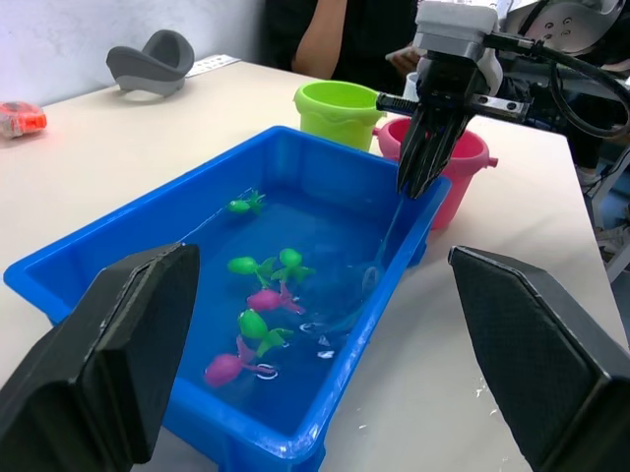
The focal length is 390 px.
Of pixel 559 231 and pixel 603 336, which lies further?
pixel 559 231

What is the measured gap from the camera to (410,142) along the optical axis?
308 millimetres

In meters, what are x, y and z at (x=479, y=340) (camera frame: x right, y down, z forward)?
(0.038, 0.024, 0.086)

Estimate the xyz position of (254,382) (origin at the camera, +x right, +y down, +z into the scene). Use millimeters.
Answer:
(-35, 92, 242)

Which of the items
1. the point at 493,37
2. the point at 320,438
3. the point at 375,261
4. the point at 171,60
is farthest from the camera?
the point at 171,60

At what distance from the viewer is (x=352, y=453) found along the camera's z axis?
0.754ft

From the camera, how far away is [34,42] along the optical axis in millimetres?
608

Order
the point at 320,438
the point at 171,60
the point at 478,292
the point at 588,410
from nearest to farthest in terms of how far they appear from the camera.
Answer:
1. the point at 588,410
2. the point at 478,292
3. the point at 320,438
4. the point at 171,60

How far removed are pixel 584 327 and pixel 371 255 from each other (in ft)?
0.967

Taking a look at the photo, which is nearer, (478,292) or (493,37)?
(478,292)

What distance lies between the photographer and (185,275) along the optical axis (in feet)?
0.287

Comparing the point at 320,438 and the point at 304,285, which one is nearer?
the point at 320,438

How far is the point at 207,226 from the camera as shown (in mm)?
372

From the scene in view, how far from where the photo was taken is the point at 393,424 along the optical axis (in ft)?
0.809

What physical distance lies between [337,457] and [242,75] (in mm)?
810

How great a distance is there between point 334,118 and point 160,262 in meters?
0.422

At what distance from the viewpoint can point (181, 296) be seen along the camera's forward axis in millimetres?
85

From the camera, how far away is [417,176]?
1.019 feet

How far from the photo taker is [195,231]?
363mm

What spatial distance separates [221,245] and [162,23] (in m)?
0.650

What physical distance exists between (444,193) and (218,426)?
26.2cm

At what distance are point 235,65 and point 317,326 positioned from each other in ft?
2.609

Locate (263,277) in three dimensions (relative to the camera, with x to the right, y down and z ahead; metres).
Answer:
(-0.039, 0.035, 0.317)
